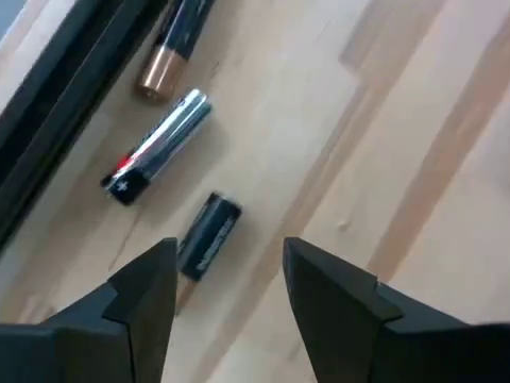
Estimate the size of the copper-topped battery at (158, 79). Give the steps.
Actual size ≈ 1.9 cm
Endpoints: (151, 98), (172, 49)
Size in pixels = sqrt((172 - 151)^2 + (98 - 49)^2) = 53 px
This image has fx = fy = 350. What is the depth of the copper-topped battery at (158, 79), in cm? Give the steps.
Depth = focal length * actual size / size in pixels = 350 * 1.9 / 53 = 12.5 cm
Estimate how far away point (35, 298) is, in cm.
12.9
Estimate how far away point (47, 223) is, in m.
0.128
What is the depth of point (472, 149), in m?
0.145
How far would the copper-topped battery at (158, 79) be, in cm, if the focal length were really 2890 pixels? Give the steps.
Depth = focal length * actual size / size in pixels = 2890 * 1.9 / 53 = 103.6 cm
